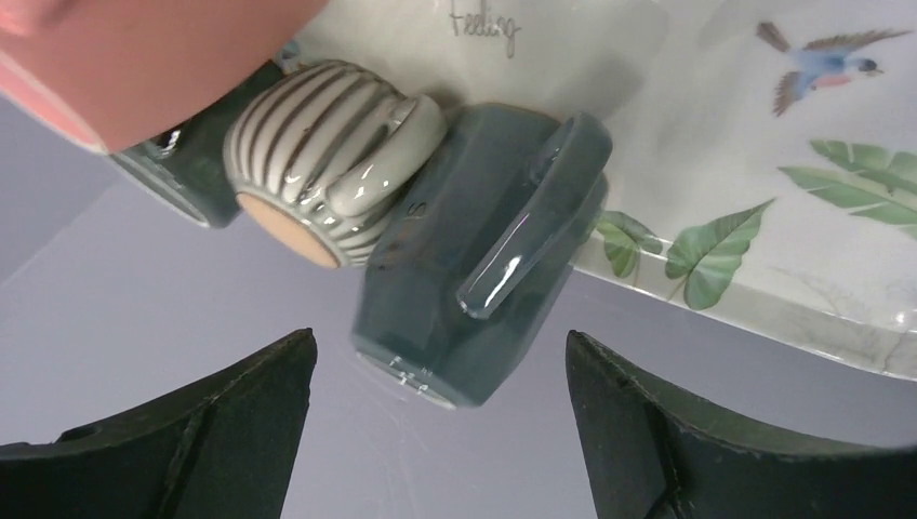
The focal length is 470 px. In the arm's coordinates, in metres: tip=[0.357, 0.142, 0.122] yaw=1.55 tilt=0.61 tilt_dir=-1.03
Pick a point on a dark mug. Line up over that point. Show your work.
Dark mug: pixel (476, 269)
Where the gripper would land: (479, 277)
Gap right in the picture ~ -0.003 m
Gap up in the picture ~ -0.002 m
Picture right, in the arm's axes = (cos(yaw), sin(yaw)) = (cos(1.55), sin(1.55)) = (0.021, 1.000)
Picture up, in the arm's axes = (-sin(yaw), cos(yaw)) = (-1.000, 0.021)
Move = gap right * picture right + gap up * picture up = -0.003 * (0.021, 1.000) + (-0.002) * (-1.000, 0.021) = (0.002, -0.003) m
Goal = tip + move = (0.357, 0.142) + (0.002, -0.003) = (0.359, 0.139) m
Length of the move = sqrt(0.002**2 + (-0.003)**2) = 0.004 m
Lined up already (within 0.02 m)? 0.004 < 0.02, so yes
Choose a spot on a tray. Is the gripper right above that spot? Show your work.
Tray: pixel (758, 269)
Where the gripper would land: (479, 277)
Gap right in the picture ~ 0.097 m
Gap up in the picture ~ -0.040 m
Picture right, in the arm's axes = (cos(yaw), sin(yaw)) = (cos(1.55), sin(1.55)) = (0.021, 1.000)
Picture up, in the arm's axes = (-sin(yaw), cos(yaw)) = (-1.000, 0.021)
Move = gap right * picture right + gap up * picture up = 0.097 * (0.021, 1.000) + (-0.040) * (-1.000, 0.021) = (0.042, 0.096) m
Goal = tip + move = (0.357, 0.142) + (0.042, 0.096) = (0.399, 0.238) m
Length of the move = sqrt(0.042**2 + 0.096**2) = 0.105 m
Lined up (within 0.02 m)? 0.105 >= 0.02, so no
